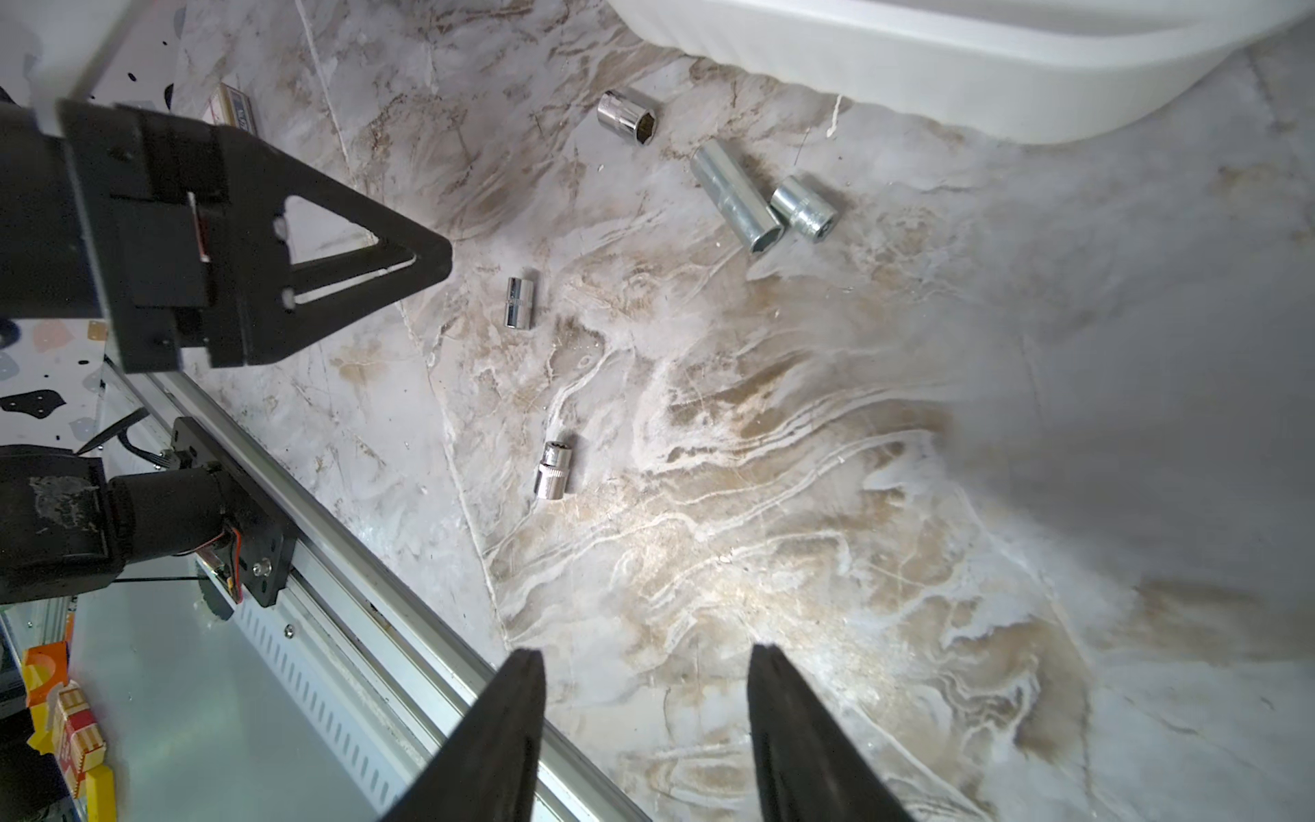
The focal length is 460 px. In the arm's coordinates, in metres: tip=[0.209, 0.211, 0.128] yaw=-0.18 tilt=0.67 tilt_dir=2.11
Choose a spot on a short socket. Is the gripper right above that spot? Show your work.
Short socket: at (555, 466)
Spot straight below the gripper: (775, 543)
Offset right in the image ≈ -0.108 m
Offset up in the image ≈ 0.026 m
Image right, in the arm's axes = (cos(yaw), sin(yaw)) = (cos(-0.18), sin(-0.18)) = (0.984, -0.179)
Image up, in the arm's axes = (-sin(yaw), cos(yaw)) = (0.179, 0.984)
Move = offset right × image right + offset up × image up = -0.108 × (0.984, -0.179) + 0.026 × (0.179, 0.984) = (-0.102, 0.045) m
New position = tip + move = (0.209, 0.211) + (-0.102, 0.045) = (0.107, 0.256) m
Distance to move = √((-0.102)² + 0.045²) = 0.111 m
Lined up (within 0.02 m)? 0.111 ≥ 0.02, so no
